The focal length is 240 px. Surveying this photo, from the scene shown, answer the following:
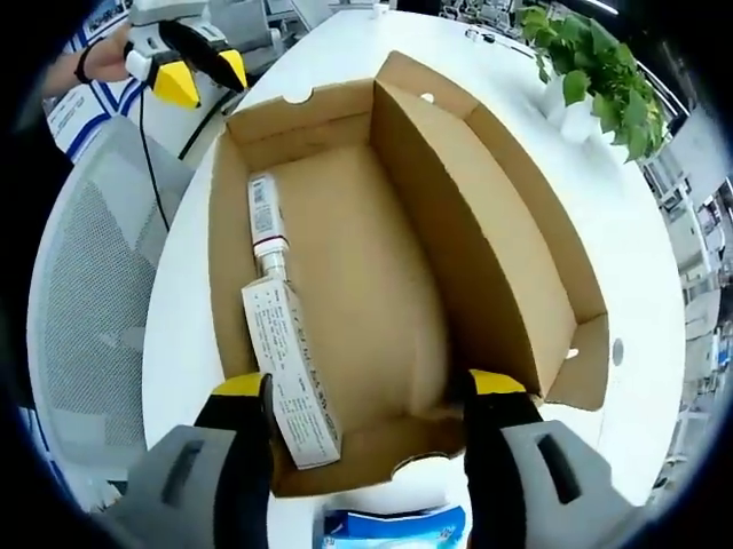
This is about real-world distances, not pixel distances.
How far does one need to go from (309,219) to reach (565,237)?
0.263 metres

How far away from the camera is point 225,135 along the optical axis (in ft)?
0.541

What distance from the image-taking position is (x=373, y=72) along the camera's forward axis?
346 mm

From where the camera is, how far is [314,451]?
10.4 centimetres

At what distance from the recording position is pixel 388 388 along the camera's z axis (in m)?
0.174

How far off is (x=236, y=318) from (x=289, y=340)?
3.6 centimetres

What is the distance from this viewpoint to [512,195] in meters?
0.204

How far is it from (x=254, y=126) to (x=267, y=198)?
0.255 ft

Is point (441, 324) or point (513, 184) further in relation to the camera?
point (513, 184)

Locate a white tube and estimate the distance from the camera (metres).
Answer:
[266, 223], 0.189 metres

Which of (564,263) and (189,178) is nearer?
(564,263)

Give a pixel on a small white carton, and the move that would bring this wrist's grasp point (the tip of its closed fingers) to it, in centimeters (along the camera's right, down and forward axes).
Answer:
(292, 372), offset (-5.3, 0.1, -0.7)

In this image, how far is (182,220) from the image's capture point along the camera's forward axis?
0.752 feet

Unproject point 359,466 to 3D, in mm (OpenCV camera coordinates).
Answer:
(-5, 107, 99)

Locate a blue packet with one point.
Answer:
[395, 526]

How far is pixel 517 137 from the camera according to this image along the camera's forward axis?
0.293 m

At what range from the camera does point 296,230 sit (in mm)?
218

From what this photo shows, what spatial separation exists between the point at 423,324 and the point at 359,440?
10.6 cm

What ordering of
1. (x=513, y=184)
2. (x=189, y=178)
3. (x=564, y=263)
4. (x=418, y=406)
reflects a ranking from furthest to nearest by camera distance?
(x=189, y=178)
(x=513, y=184)
(x=564, y=263)
(x=418, y=406)

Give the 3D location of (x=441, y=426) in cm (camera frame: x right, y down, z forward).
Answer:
(4.7, 10.0, 12.6)
